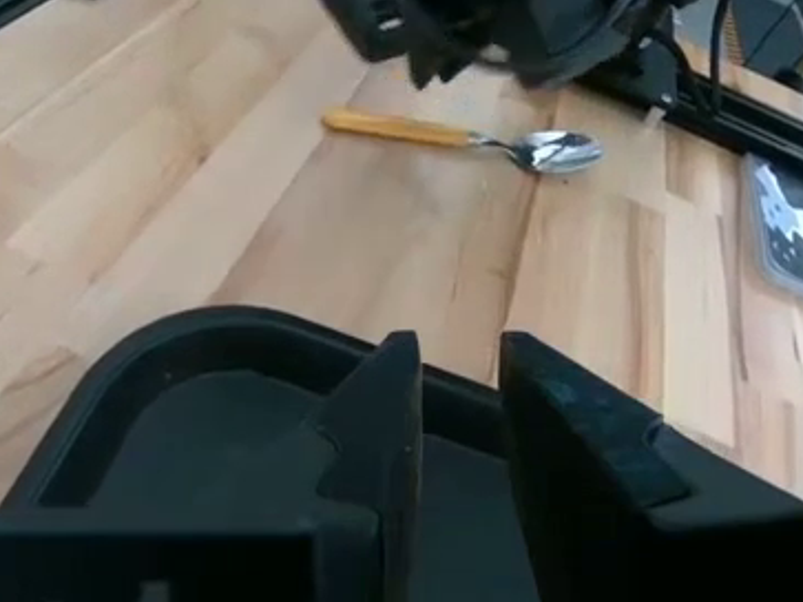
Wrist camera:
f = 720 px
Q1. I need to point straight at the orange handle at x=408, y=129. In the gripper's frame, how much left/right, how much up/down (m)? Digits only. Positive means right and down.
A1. (-0.006, 0.045)

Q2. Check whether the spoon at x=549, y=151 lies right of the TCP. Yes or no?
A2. yes

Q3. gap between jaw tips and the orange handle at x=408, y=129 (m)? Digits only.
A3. 0.370

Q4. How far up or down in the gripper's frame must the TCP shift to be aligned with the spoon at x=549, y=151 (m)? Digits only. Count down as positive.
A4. 0.063

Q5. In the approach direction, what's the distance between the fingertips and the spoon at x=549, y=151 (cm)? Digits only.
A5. 38.3

